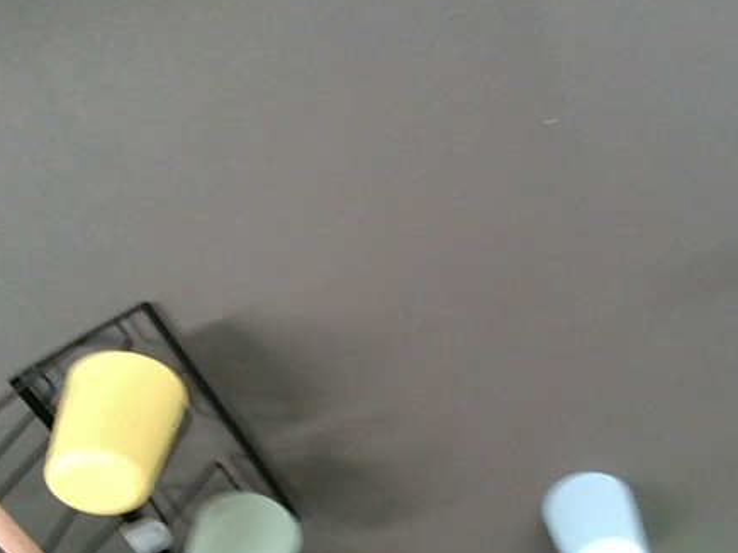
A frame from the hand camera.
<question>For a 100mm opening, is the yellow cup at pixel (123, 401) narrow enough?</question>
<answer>yes</answer>
